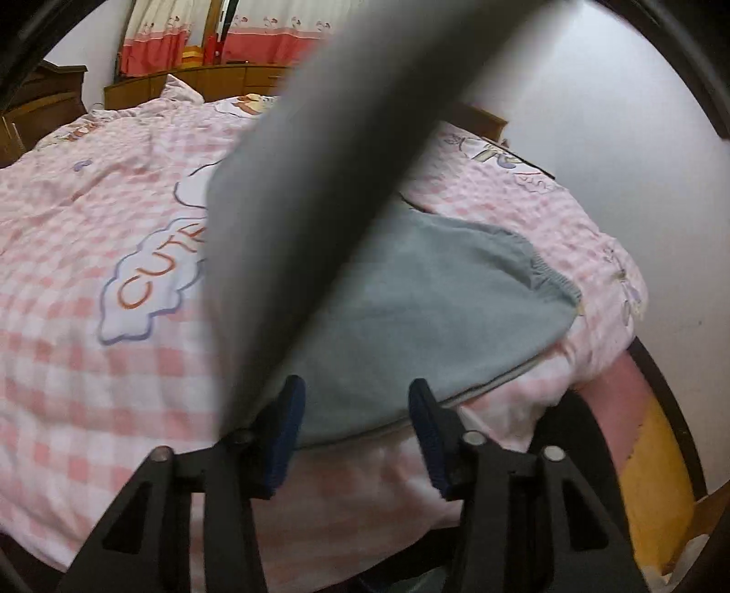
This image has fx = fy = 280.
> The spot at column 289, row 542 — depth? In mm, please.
102 millimetres
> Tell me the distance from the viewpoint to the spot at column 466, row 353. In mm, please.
180 millimetres
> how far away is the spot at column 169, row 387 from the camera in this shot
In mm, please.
117 millimetres
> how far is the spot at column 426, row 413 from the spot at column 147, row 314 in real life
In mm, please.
154 millimetres
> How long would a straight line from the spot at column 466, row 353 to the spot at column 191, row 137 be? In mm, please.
526 millimetres
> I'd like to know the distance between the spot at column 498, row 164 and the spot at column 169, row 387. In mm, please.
809 millimetres
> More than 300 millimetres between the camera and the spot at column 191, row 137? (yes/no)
Yes
